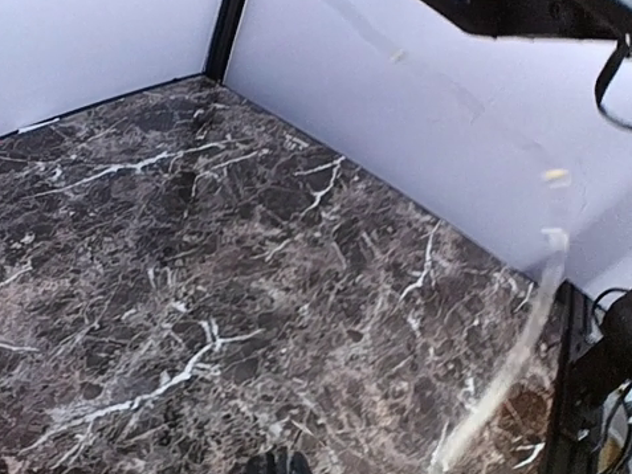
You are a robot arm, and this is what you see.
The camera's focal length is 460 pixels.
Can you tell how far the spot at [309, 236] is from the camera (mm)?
522
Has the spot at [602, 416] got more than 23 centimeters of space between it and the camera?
yes
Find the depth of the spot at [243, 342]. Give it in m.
0.385
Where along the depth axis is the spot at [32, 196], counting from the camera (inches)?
16.2
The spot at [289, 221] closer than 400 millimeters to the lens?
no
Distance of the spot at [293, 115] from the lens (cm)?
79.9
